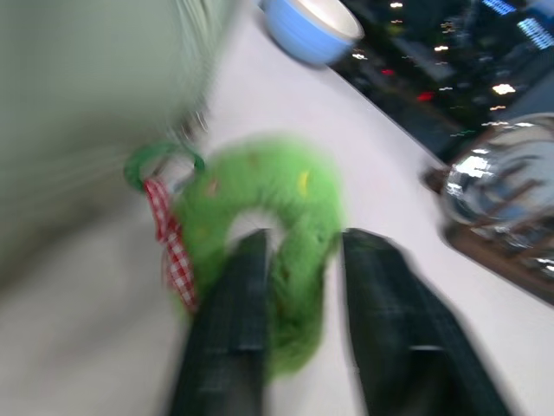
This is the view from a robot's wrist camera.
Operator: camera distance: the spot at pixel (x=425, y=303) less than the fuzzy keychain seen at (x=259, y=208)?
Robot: yes
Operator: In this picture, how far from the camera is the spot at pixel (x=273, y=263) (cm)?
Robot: 9.2 cm
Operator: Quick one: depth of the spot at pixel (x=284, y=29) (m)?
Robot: 0.425 m
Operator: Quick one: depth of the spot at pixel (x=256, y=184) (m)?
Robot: 0.100 m
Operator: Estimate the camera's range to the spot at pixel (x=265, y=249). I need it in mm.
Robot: 88 mm
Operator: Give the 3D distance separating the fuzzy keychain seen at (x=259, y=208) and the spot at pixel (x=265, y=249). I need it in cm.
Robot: 1.5 cm
